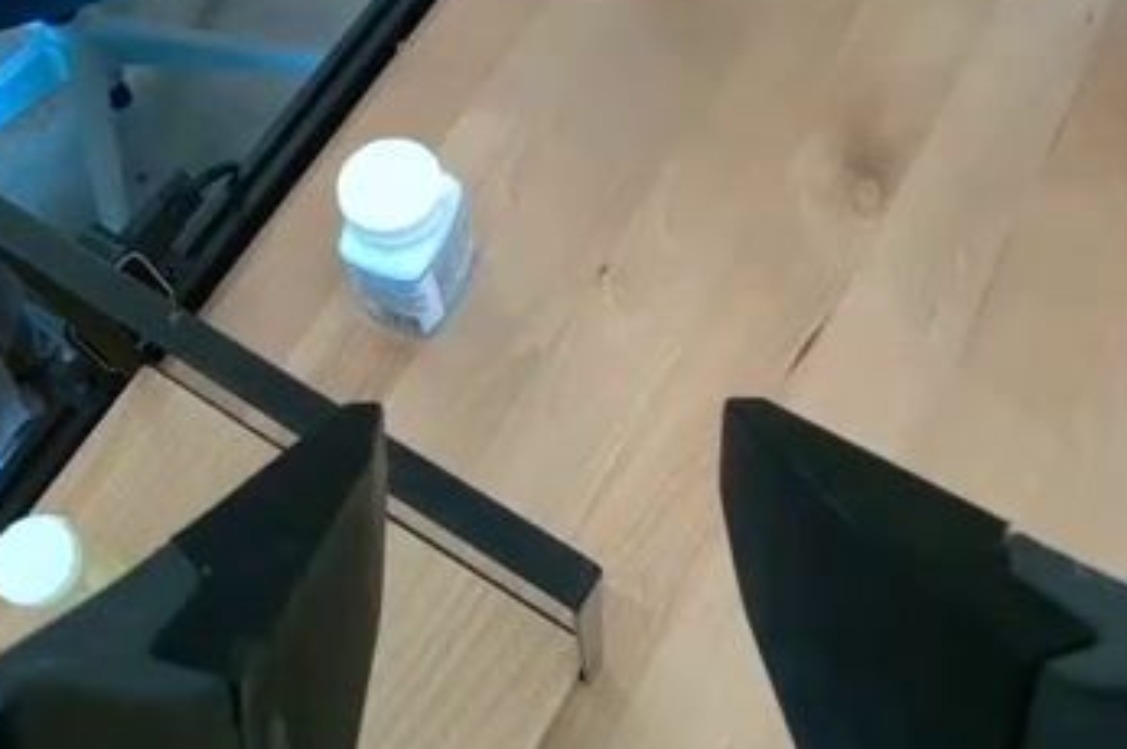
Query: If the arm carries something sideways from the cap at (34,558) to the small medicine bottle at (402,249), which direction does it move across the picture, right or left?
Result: Right.
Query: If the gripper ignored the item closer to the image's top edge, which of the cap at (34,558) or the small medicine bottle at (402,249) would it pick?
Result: The cap.
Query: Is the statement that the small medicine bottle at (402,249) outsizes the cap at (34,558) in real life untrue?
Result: No.
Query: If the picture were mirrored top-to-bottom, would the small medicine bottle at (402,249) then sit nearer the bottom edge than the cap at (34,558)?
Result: Yes.
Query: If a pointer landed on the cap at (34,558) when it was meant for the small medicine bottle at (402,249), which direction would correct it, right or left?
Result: Right.
